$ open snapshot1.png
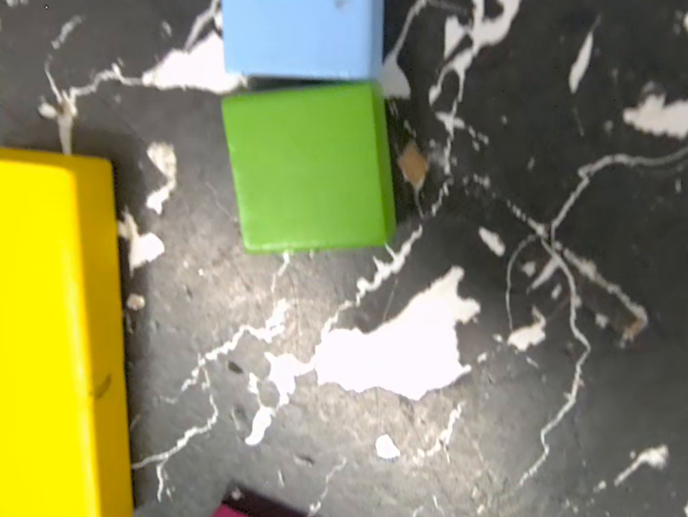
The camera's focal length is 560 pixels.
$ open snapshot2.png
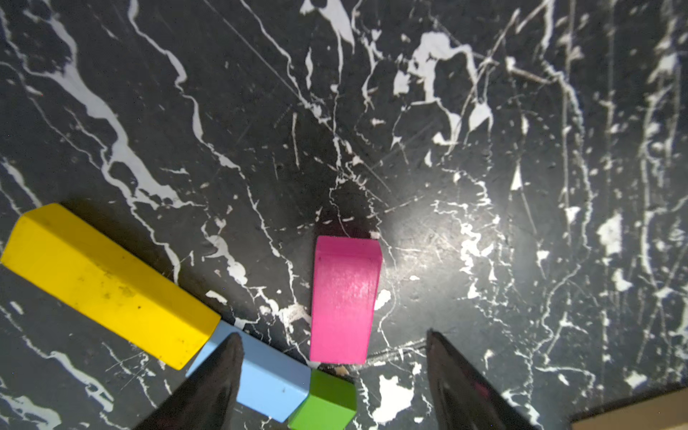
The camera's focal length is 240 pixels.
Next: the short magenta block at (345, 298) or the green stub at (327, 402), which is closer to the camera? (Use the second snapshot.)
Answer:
The short magenta block
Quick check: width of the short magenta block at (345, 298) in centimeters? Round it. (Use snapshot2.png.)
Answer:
3 cm
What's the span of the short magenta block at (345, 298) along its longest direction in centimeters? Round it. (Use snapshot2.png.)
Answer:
6 cm
